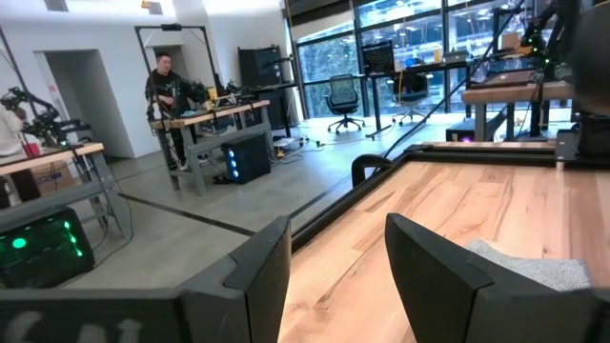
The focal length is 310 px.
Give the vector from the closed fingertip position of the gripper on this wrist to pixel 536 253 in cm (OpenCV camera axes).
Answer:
(27.1, 7.9, 26.7)

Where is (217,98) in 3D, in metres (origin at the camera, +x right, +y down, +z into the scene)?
(-0.943, -0.792, 3.216)

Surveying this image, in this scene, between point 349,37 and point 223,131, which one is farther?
point 349,37

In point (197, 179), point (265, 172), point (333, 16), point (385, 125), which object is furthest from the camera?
point (333, 16)

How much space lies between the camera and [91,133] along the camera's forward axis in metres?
2.382

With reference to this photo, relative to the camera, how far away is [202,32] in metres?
3.727

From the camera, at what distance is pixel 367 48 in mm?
3667

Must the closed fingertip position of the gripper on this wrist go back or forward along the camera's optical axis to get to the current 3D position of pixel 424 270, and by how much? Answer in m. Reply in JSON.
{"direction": "back", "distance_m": 0.033}

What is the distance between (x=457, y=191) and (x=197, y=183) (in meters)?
2.777

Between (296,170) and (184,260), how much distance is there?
1652 mm

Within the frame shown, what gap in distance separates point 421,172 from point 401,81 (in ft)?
11.064

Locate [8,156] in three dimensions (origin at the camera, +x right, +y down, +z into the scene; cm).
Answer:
(-182.4, -10.8, 185.8)

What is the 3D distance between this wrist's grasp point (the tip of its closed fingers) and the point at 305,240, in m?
0.392

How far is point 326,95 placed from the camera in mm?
4962

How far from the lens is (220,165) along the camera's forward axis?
133.56 inches

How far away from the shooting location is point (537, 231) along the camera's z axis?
0.420 metres

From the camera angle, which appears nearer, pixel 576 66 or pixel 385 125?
pixel 576 66

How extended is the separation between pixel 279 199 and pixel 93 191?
134.8 centimetres

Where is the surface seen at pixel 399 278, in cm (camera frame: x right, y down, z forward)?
(2.7, 3.1, 9.2)

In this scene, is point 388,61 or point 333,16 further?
point 333,16

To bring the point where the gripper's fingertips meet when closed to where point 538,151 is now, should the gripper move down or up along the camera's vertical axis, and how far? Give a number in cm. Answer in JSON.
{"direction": "up", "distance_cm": 6.8}

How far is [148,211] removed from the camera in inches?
110.27

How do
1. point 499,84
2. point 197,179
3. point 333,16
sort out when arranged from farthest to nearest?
point 333,16
point 197,179
point 499,84

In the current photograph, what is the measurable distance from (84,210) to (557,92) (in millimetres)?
3508

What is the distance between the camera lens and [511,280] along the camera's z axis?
0.199 ft

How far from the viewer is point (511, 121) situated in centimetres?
249.7

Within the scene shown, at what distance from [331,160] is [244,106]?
1.098 m
